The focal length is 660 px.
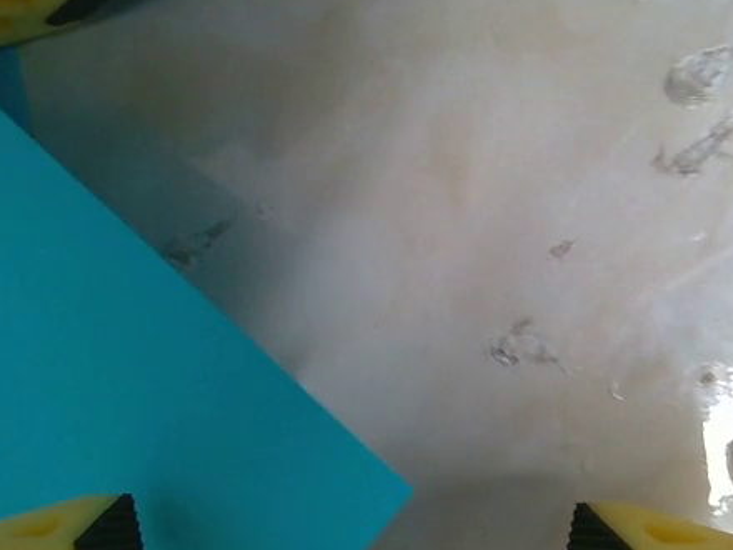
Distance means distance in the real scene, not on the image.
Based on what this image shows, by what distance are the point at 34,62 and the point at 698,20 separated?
0.11 metres

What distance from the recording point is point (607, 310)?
0.10 meters

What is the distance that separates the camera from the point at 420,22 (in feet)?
0.33

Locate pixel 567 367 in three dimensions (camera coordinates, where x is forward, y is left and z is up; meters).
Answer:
(0.101, -0.031, -0.014)

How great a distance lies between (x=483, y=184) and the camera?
0.332 feet

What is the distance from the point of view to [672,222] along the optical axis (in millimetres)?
97

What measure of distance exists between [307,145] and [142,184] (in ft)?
0.10

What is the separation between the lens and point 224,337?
91 millimetres

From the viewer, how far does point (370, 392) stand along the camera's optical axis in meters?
0.11

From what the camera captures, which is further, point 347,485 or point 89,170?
point 89,170

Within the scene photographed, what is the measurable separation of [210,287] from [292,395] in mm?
28

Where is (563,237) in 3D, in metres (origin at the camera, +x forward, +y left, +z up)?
(0.100, -0.030, 0.006)

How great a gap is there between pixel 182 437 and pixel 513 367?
0.05m

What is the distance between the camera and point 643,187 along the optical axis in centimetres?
9.8

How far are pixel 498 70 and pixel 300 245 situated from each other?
0.04 m

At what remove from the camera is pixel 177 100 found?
10.8 cm

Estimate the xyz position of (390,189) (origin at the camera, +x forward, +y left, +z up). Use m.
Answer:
(0.104, -0.004, 0.013)

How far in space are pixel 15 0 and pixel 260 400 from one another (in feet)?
0.22

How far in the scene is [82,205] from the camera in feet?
0.30
